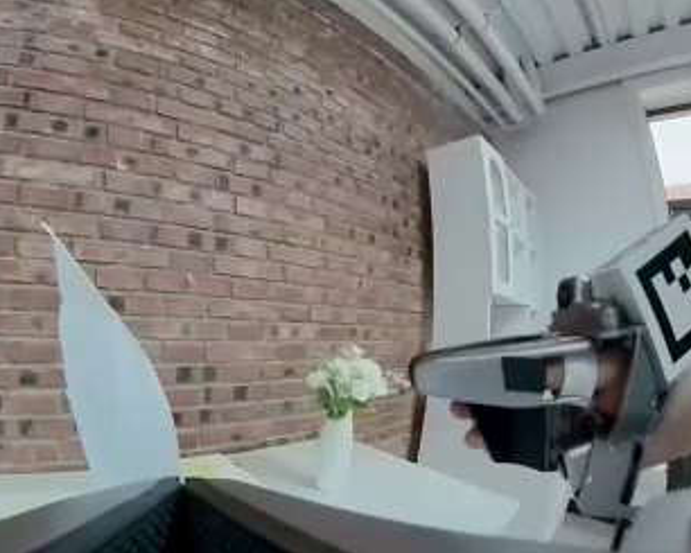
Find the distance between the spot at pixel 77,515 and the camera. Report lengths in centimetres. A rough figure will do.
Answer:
5 centimeters
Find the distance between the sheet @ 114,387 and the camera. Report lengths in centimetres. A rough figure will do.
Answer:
10 centimeters
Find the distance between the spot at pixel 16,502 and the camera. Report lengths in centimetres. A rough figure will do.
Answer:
33 centimeters
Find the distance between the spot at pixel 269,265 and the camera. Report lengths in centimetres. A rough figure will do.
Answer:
100 centimeters
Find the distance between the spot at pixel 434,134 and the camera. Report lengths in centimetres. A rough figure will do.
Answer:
196 centimeters
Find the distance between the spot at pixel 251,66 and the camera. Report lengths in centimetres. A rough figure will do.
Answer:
103 centimeters
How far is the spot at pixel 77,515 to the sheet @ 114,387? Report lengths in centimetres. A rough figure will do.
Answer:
6 centimeters
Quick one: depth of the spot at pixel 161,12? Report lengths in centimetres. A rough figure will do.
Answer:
80 centimeters
